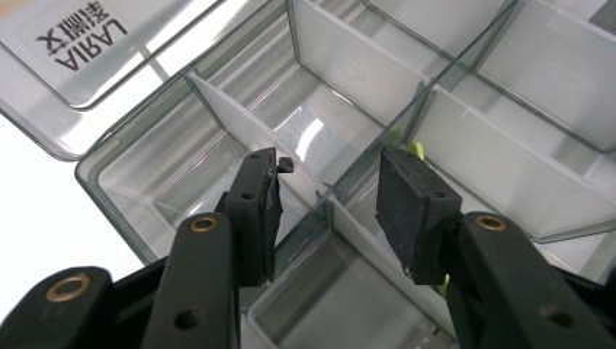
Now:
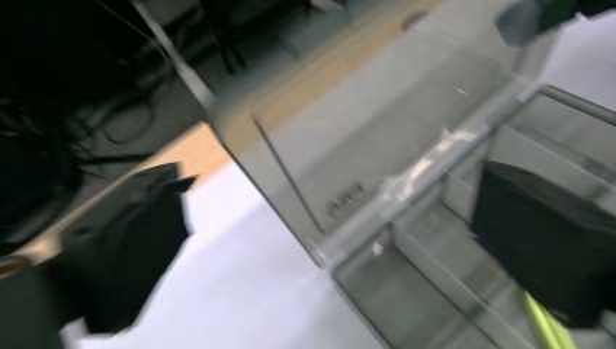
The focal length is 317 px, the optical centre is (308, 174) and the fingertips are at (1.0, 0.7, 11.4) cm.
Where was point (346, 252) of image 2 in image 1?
[112, 133]
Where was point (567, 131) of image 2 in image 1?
out of view
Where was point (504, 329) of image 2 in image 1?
[353, 227]
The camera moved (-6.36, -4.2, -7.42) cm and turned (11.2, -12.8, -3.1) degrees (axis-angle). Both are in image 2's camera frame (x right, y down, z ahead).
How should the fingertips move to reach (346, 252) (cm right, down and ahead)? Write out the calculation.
Match in image 1: (112, 133)
Lens distortion: small
With the camera's turn undone = (112, 133) rotated by (-11.2, 12.8, 3.1) degrees = (201, 189)
Parallax in x = 201 - 346 = -145 px
Pixels from centre = 201 - 308 = -107 px
Depth = (focal length * move right - pixels from centre * move ahead) / parallax = (317 * (-6.36) - (-107) * (-7.42)) / (-145) = (-2016.12 - 793.94) / (-145) = -2810.06 / (-145) = 19.4 cm
Right of the camera = (x - centre x) * depth / focal length = (346 - 308) * 19.4 / 317 = 2.3 cm
Down from the camera = (y - centre y) * depth / focal length = (252 - 174) * 19.4 / 317 = 4.8 cm
From the fingertips = (right, down, depth) - fingertips = (2.3, 4.8, 19.4) - (1.0, 0.7, 11.4) = (1.3, 4.1, 8.0) cm
Would closing now pinch that exact spot? no
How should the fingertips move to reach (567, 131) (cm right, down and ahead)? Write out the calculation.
Match in image 1: out of view, so can't triangulate
Estimated depth: about 22.0 cm
Right of the camera: about 18.2 cm
Down from the camera: about -3.0 cm
From the fingertips = (right, down, depth) - fingertips = (18.2, -3.0, 22.0) - (1.0, 0.7, 11.4) = (17.2, -3.7, 10.6) cm
Would closing now pinch that exact spot? no
